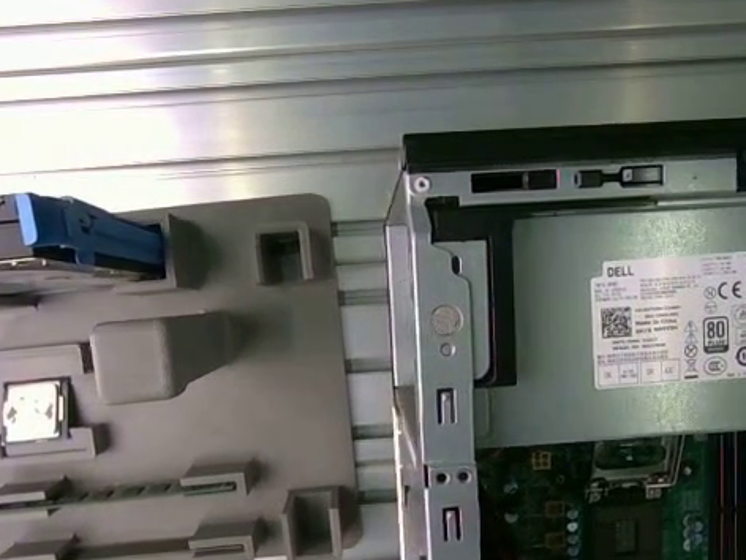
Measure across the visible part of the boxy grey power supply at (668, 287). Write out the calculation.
Physical size ≈ 7.8 cm
Endpoints: (663, 200), (678, 432)
Size in the image = √((678 − 663)² + (432 − 200)²) = 232 px
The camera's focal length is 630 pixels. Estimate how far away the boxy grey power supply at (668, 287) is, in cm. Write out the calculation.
Distance from the camera = focal length × physical size / size in the image = 630 × 7.8 / 232 = 21.2 cm
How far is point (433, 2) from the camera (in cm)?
34.8
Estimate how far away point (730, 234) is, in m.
0.205
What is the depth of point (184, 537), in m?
0.368
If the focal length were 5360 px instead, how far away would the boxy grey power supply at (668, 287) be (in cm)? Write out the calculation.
Distance from the camera = focal length × physical size / size in the image = 5360 × 7.8 / 232 = 180.2 cm
